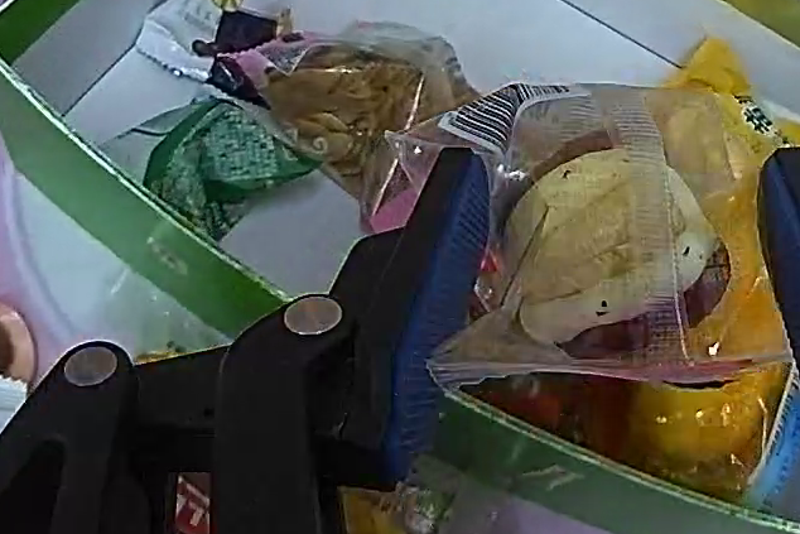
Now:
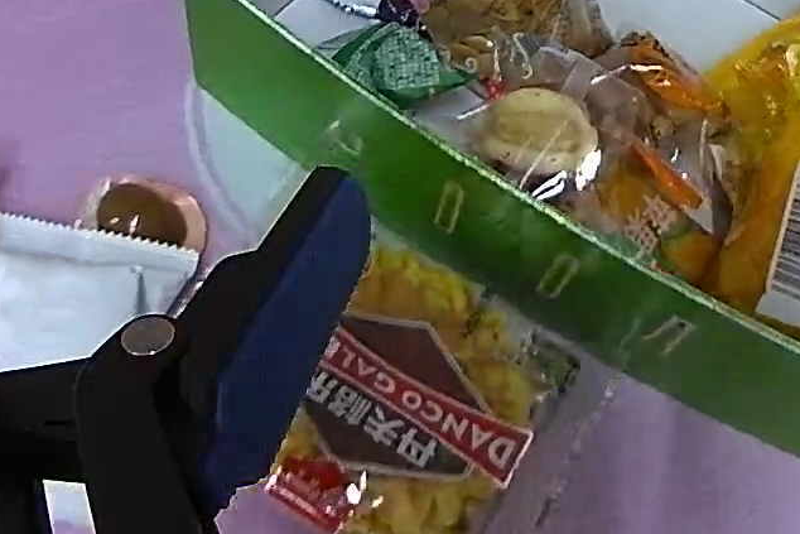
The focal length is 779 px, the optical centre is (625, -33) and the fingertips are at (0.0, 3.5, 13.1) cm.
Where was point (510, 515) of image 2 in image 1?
out of view
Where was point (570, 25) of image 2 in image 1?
[430, 101]
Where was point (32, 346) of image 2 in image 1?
out of view
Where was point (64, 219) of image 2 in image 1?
out of view
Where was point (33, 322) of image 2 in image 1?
out of view
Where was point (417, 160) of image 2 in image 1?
[237, 290]
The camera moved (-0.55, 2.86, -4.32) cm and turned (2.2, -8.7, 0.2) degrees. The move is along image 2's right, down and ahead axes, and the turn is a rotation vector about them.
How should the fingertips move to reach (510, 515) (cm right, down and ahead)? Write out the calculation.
Same point in image 1: out of view, so can't triangulate
Estimated depth ≈ 18.4 cm
Right of the camera ≈ -3.3 cm
Down from the camera ≈ 15.9 cm
Offset = (right, down, depth) - fingertips = (-3.3, 15.9, 18.4) - (0.0, 3.5, 13.1) = (-3.3, 12.4, 5.3) cm
Would closing now pinch that exact spot? no
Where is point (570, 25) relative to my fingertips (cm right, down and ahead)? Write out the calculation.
Same point in image 1: (430, 101)
Lens distortion: small
With the camera's turn undone = (430, 101) rotated by (-2.2, 8.7, -0.2) degrees = (552, 129)
Shift in y = 129 - 25 = 104 px
Pixels from centre = 129 - (-33) = 162 px
Depth = (focal length · move down - pixels from centre · move ahead) / shift = (779 · 2.86 - 162 · (-4.32)) / 104 = (2227.94 - (-699.84)) / 104 = 2927.78 / 104 = 28.2 cm
Right of the camera = (x - centre x) · depth / focal length = (570 - 625) · 28.2 / 779 = -2.0 cm
Down from the camera = (y - centre y) · depth / focal length = (25 - (-33)) · 28.2 / 779 = 2.1 cm
Offset = (right, down, depth) - fingertips = (-2.0, 2.1, 28.2) - (0.0, 3.5, 13.1) = (-2.0, -1.4, 15.1) cm
Would closing now pinch that exact spot? no
